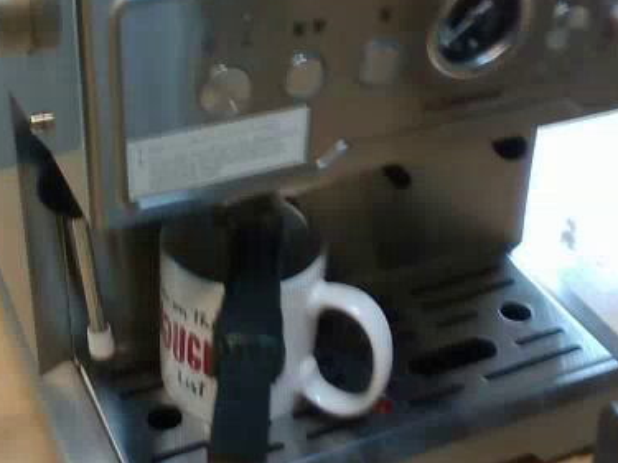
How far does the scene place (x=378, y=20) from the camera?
0.354 metres

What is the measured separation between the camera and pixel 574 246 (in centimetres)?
74.7

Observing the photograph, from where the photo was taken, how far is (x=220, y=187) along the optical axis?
0.364 metres

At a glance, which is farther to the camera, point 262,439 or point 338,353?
point 338,353

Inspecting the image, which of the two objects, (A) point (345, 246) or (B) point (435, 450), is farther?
(A) point (345, 246)

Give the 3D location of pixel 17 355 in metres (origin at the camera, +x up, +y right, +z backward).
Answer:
(-0.072, -0.170, -0.572)

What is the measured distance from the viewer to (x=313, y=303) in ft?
1.548

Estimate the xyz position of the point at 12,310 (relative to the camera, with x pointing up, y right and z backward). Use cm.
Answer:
(-4.6, -17.1, -56.9)

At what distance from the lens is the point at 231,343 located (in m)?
0.353

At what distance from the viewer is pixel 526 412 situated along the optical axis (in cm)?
53.7

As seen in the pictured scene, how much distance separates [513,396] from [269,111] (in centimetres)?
25.8

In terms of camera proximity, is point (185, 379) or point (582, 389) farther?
point (582, 389)

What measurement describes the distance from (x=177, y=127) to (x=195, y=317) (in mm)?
145

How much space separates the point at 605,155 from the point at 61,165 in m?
0.583

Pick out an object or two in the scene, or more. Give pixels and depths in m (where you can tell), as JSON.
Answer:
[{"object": "white label", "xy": [216, 155], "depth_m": 0.355}, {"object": "red band", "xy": [187, 336]}, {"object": "round gauge", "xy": [482, 17], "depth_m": 0.383}, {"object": "dark handle", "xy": [244, 341], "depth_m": 0.353}, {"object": "mug", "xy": [299, 317], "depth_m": 0.472}]

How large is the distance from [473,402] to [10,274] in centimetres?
26.5

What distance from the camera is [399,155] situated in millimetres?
400

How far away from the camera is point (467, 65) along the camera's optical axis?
39.0 cm
